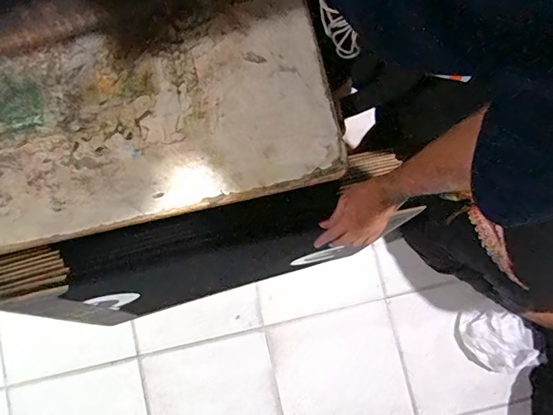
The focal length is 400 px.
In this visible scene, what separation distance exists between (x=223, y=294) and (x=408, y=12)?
946mm

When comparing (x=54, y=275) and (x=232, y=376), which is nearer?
(x=54, y=275)

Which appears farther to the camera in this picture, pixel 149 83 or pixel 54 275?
pixel 54 275

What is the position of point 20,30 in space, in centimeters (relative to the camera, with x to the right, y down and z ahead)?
(-35.1, -24.1, 54.3)

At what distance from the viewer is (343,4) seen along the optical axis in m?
0.62

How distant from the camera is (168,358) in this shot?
1.21 metres

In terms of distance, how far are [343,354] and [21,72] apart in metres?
1.14

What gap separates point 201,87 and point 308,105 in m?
0.15

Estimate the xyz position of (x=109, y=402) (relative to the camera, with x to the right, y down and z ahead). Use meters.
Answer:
(-0.519, 0.606, 1.210)

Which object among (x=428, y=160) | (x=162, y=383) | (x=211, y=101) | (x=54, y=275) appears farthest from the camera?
(x=162, y=383)

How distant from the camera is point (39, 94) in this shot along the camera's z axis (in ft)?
1.83

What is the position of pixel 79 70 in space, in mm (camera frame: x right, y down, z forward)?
(-281, -195, 568)

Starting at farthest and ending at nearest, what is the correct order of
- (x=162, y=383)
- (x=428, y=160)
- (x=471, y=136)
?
1. (x=162, y=383)
2. (x=428, y=160)
3. (x=471, y=136)

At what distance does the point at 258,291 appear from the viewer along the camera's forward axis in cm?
129.4

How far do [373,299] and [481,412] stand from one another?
0.49m

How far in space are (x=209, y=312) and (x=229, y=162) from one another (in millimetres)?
818

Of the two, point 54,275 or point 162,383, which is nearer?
point 54,275

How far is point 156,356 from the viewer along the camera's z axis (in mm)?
1211

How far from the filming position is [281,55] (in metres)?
0.59

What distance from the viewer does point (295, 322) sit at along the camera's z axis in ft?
4.24

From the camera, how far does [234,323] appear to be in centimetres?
125.4

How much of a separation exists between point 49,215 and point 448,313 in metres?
1.21

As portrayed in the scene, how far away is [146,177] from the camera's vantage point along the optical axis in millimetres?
545
